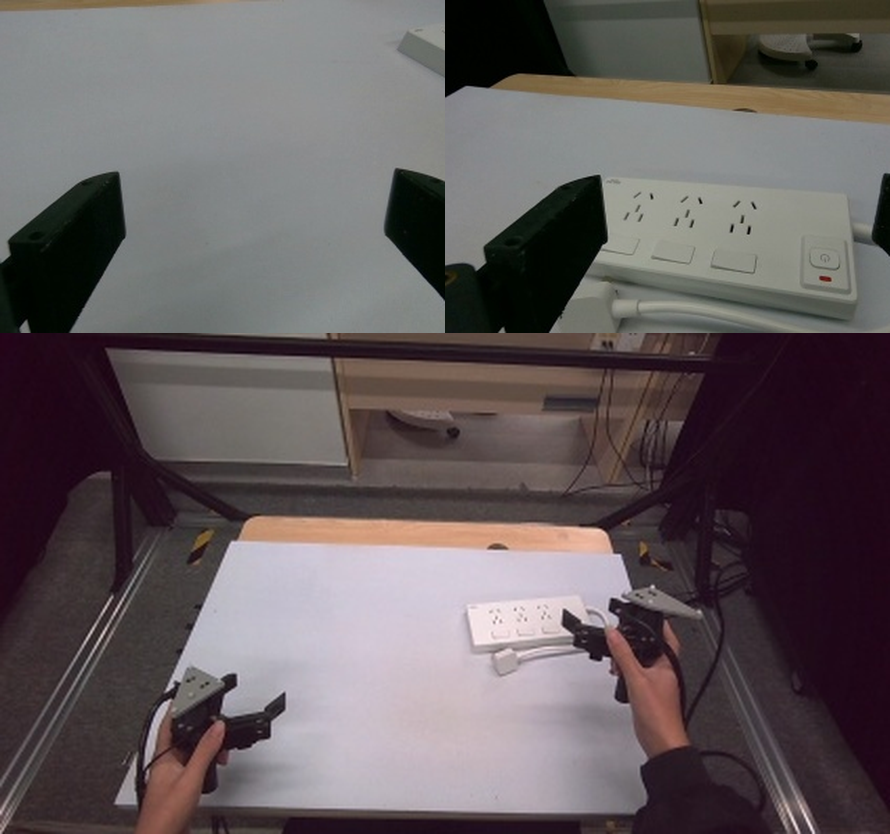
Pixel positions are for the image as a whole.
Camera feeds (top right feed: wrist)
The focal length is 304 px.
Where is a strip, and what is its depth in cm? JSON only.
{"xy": [725, 236], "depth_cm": 21.8}
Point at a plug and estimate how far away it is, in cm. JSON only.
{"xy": [590, 310], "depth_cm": 18.8}
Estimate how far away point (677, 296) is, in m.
0.216
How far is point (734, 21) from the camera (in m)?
1.326
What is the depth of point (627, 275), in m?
0.218
